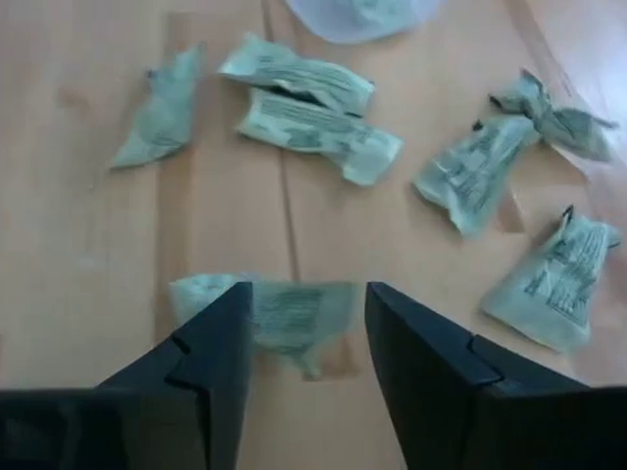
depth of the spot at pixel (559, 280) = 14.5 cm.
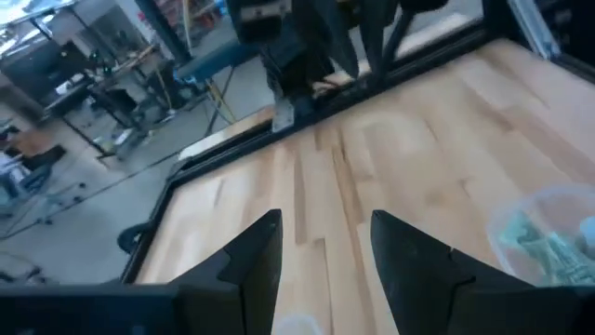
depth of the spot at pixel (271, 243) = 8.1 cm.
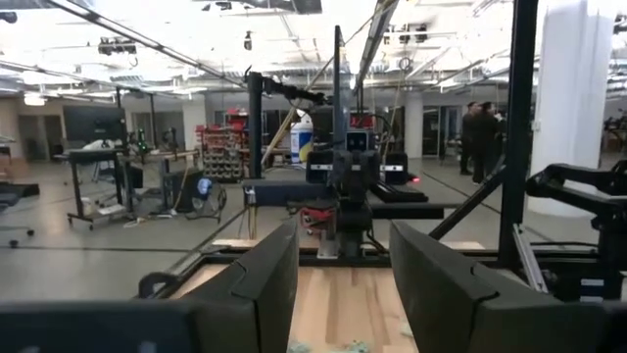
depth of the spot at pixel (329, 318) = 53.4 cm.
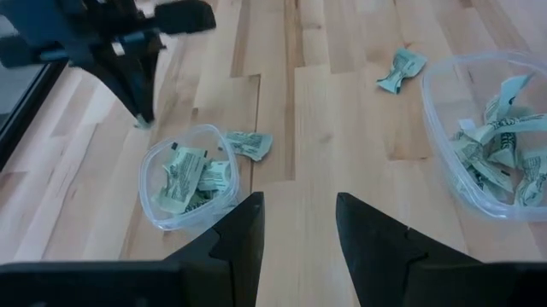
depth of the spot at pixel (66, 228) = 29.8 cm.
